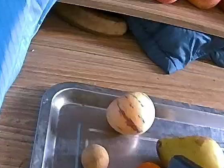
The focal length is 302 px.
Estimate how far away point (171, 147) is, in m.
0.264
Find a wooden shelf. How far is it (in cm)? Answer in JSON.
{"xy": [193, 14], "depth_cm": 37.7}
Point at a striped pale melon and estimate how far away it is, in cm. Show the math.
Location: (130, 112)
Edge pixels: (106, 113), (155, 113)
Span in pixels = 155 − 106 = 49 px
Real span ≈ 4.8 cm
Depth = focal length × real span / span in pixels = 302 × 4.8 / 49 = 29.6 cm
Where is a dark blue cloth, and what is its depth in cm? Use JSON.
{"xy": [213, 50], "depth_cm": 40.1}
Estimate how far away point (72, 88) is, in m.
0.311
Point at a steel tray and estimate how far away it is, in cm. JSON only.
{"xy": [53, 111], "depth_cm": 29.3}
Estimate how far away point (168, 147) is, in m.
0.266
